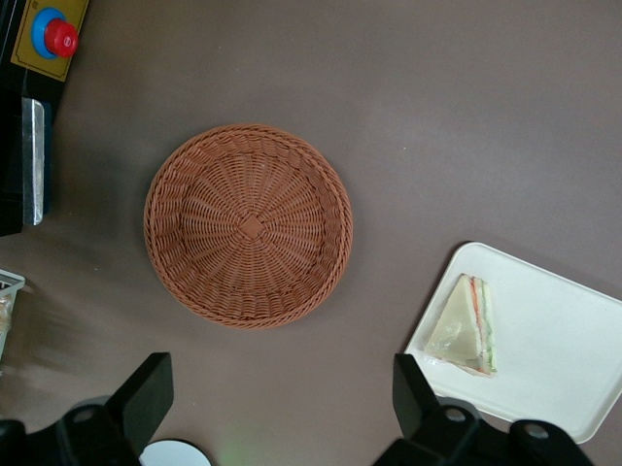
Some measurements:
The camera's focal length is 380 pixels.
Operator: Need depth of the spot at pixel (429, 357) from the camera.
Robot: 63.2 centimeters
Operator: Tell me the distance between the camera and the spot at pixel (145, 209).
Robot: 52.4 centimeters
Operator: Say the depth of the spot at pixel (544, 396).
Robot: 65.1 centimeters
